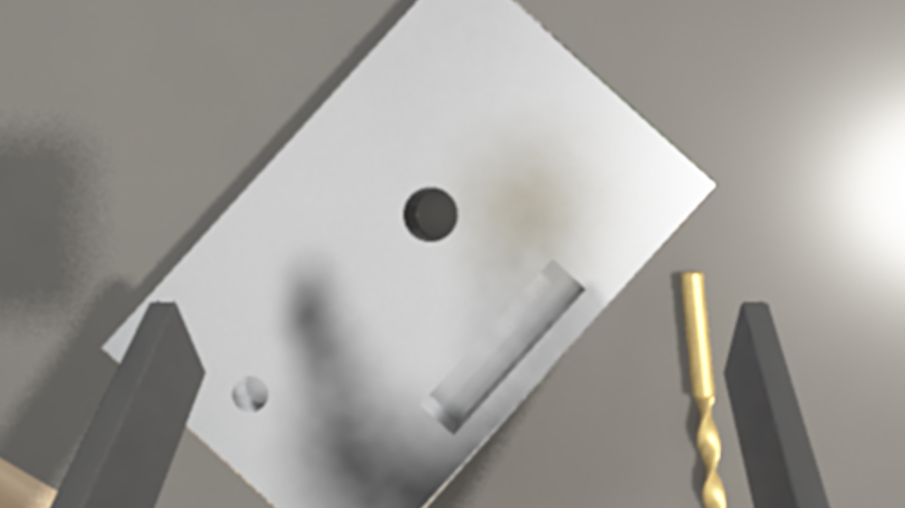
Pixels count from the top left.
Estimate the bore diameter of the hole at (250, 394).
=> 0.7 cm
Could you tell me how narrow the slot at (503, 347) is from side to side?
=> 0.8 cm
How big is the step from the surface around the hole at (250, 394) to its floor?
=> 0.7 cm
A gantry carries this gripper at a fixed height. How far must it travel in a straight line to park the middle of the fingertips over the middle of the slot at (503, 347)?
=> 0.9 cm
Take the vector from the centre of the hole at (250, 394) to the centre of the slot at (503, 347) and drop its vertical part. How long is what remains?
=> 4.8 cm
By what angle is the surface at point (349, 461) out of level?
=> 0°
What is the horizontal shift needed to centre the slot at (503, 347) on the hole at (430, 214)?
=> 2.8 cm
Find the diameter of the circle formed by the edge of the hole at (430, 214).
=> 1.0 cm
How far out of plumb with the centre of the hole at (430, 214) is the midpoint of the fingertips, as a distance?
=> 1.9 cm
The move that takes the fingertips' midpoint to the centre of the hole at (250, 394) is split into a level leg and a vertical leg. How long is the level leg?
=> 4.5 cm
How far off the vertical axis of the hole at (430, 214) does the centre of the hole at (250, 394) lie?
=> 4.7 cm
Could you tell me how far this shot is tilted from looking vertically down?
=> 7°
